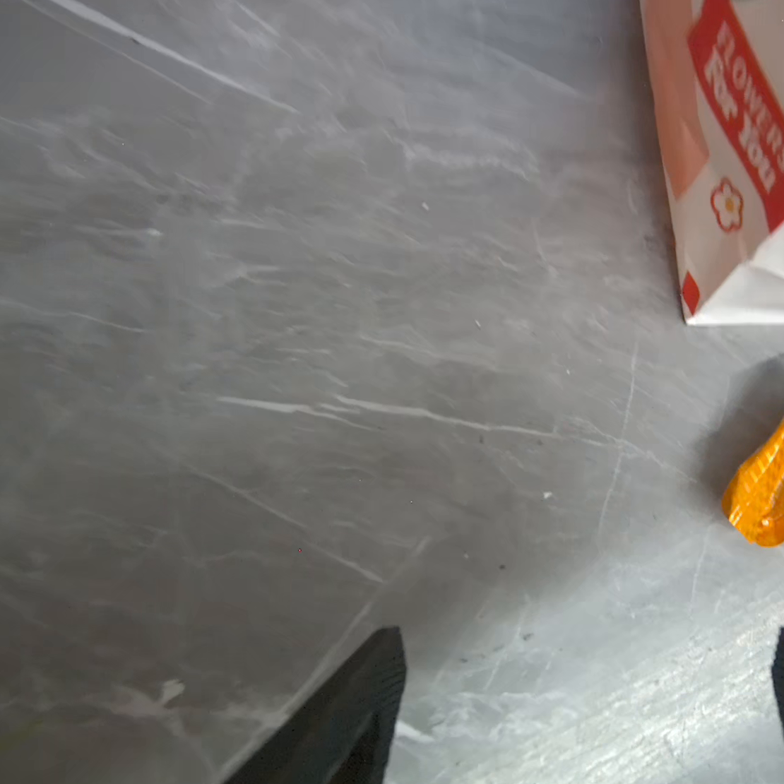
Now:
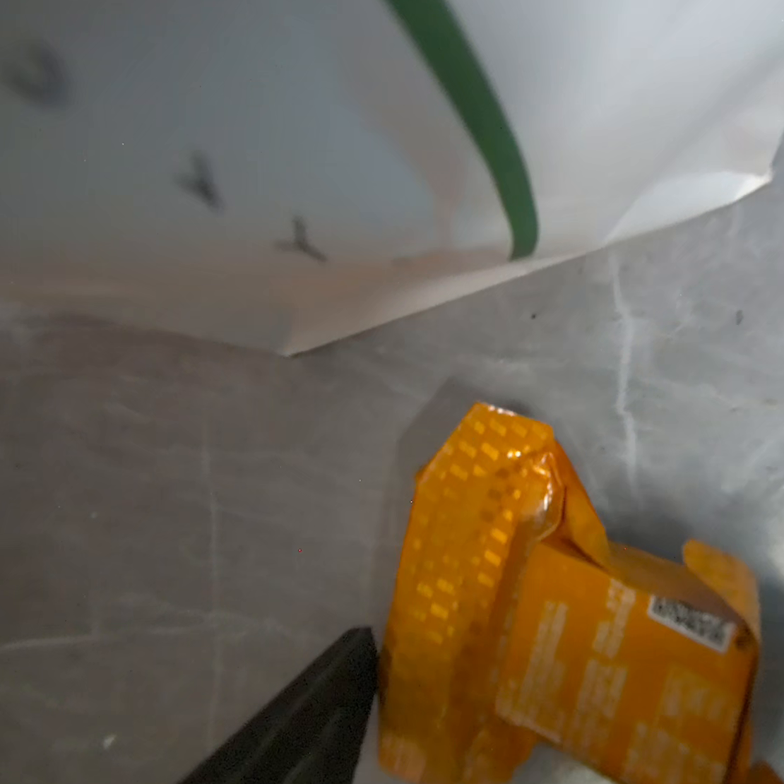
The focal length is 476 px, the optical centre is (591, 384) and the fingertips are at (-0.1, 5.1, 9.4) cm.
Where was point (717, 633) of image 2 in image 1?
out of view
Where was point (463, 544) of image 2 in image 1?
out of view
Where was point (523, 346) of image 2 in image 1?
out of view
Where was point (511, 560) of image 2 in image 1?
out of view
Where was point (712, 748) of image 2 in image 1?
out of view
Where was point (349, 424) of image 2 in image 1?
[709, 366]
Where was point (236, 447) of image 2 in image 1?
[650, 360]
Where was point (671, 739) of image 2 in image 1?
out of view
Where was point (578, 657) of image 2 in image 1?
out of view
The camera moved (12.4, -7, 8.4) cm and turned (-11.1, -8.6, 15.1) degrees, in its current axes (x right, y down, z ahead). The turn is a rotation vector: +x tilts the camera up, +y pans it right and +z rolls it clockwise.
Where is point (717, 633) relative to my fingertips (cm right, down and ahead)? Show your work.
In image 1: out of view, so can't triangulate
Estimated depth ≈ 8.4 cm
Right of the camera ≈ 2.2 cm
Down from the camera ≈ 4.1 cm
Offset = (right, down, depth) - fingertips = (2.2, 4.1, 8.4) - (-0.1, 5.1, 9.4) = (2.3, -1.0, -1.0) cm
Would the fingertips close on that exact spot? maybe
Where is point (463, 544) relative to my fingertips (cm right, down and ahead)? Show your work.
In image 1: out of view, so can't triangulate
Estimated depth ≈ 8.3 cm
Right of the camera ≈ -2.2 cm
Down from the camera ≈ 2.6 cm
Offset = (right, down, depth) - fingertips = (-2.2, 2.6, 8.3) - (-0.1, 5.1, 9.4) = (-2.1, -2.5, -1.1) cm
Would the fingertips close on that exact spot? no
